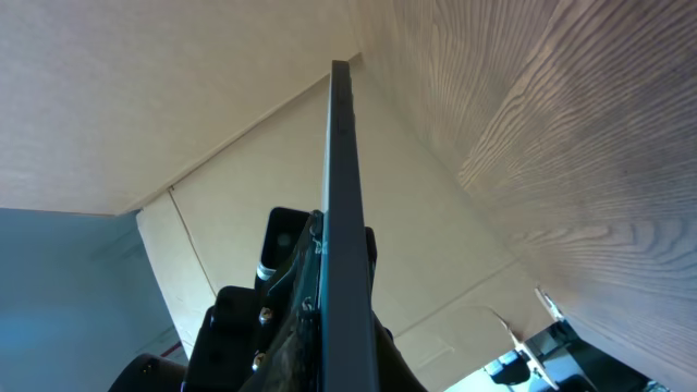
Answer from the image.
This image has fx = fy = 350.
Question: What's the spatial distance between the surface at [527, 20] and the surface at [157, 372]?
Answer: around 34.8 cm

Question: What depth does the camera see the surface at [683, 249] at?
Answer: around 27.5 cm

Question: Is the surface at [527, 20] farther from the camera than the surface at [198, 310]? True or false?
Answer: false

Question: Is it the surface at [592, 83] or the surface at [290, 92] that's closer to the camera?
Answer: the surface at [592, 83]

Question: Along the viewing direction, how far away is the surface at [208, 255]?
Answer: around 95.3 cm

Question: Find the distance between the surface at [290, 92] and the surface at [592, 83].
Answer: around 71.6 cm

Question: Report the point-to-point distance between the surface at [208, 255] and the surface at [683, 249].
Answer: around 93.7 cm

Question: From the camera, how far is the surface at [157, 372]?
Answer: around 21.0 cm

